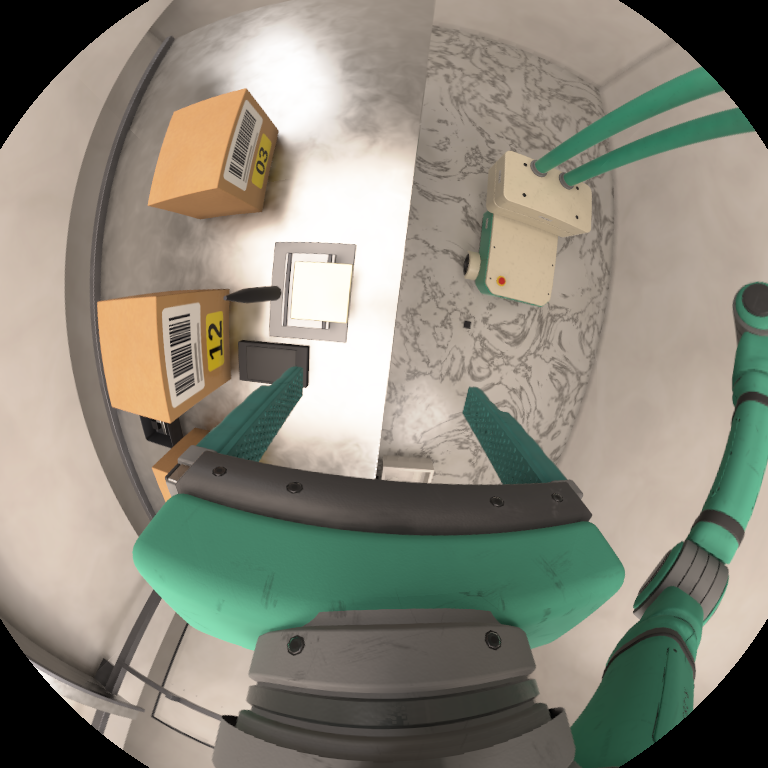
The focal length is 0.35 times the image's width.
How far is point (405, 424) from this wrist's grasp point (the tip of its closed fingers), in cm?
135.4

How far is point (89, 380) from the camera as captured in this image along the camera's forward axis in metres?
1.023

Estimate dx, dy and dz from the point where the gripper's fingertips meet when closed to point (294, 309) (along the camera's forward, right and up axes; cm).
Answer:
(24.6, -16.1, 13.9)

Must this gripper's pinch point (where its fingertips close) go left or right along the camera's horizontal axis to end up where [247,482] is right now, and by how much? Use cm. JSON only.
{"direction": "left", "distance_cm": 3.9}

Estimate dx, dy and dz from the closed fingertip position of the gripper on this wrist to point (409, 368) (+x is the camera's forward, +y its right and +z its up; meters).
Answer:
(1.216, 0.133, 0.087)

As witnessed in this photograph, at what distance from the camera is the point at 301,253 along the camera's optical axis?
1.431 feet

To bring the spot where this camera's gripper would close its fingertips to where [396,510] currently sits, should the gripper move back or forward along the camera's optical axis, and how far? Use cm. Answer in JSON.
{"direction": "back", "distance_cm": 14.3}

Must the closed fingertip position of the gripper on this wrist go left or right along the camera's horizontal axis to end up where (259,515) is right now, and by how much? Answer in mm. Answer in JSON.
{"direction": "left", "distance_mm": 32}

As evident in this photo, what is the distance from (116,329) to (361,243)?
1.523 feet

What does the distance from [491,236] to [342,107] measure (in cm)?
85.6

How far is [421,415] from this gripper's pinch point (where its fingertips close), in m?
1.339

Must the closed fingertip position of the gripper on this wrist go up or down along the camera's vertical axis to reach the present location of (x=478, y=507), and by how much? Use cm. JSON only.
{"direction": "down", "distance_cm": 2.9}

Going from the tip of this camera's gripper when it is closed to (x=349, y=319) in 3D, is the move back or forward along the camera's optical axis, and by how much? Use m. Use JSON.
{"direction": "forward", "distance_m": 0.297}

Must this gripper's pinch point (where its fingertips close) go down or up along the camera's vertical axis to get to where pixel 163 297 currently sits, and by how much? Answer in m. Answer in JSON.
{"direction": "up", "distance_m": 0.131}

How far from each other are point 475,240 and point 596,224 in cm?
89.0

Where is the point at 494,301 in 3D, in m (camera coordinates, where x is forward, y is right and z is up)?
(1.298, 0.580, 0.433)

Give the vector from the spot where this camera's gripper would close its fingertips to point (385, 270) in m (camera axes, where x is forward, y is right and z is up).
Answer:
(0.265, 0.002, 0.216)

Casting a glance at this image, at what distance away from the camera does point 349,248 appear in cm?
45.1

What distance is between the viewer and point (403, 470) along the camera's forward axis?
1507 millimetres

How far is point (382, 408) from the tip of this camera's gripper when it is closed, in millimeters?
363
